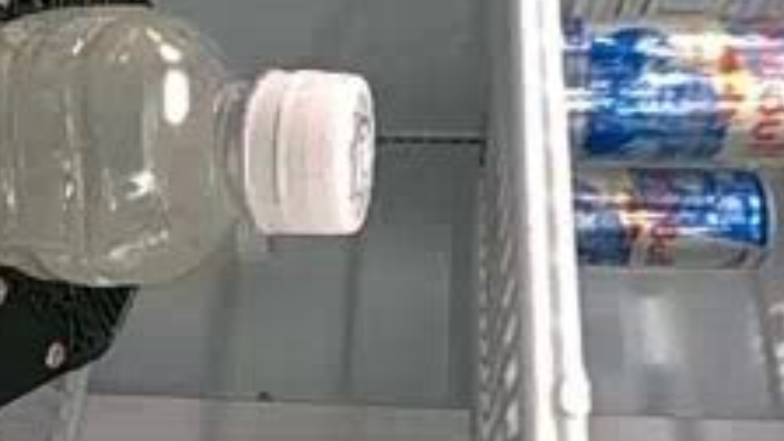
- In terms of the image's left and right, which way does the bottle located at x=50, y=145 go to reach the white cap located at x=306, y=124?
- Right.
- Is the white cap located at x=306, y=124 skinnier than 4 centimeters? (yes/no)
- Yes.
